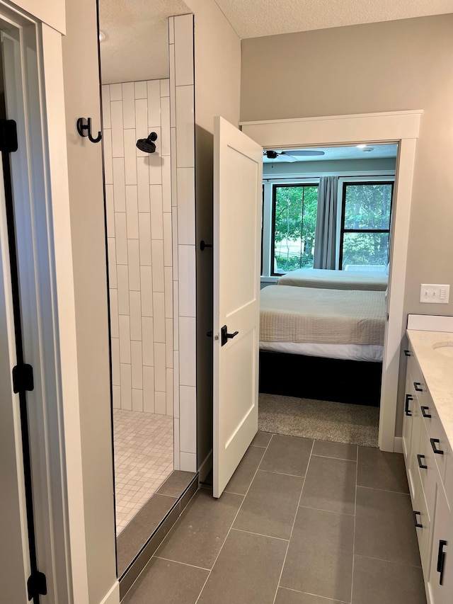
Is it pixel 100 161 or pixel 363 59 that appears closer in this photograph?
pixel 100 161

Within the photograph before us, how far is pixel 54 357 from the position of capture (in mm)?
1330

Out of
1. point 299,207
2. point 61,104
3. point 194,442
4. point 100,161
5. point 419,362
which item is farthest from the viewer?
point 299,207

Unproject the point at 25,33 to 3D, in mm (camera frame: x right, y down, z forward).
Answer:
(-542, -723, 1196)

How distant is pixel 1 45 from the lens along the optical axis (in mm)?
1221

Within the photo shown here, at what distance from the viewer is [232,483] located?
2.64m

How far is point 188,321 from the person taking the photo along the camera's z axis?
2.45 meters

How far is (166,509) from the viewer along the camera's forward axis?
2.21 meters

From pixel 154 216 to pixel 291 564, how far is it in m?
2.35

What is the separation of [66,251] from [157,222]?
6.49 feet

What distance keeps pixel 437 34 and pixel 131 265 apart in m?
2.45

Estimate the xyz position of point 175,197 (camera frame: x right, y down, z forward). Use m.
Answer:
(-0.27, -0.56, 2.36)

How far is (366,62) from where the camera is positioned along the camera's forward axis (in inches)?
106

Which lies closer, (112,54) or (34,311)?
(34,311)

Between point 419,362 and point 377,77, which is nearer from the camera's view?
point 419,362

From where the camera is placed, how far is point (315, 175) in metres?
7.69

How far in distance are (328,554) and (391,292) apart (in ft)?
5.15

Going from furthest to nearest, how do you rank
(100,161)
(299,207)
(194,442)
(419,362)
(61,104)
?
(299,207), (194,442), (419,362), (100,161), (61,104)

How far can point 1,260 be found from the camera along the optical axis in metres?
1.29

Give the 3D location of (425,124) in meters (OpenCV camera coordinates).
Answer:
(1.19, -1.06, 2.65)

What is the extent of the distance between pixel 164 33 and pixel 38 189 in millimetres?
1613

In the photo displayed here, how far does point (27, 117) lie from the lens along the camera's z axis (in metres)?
1.22

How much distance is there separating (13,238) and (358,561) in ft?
6.50
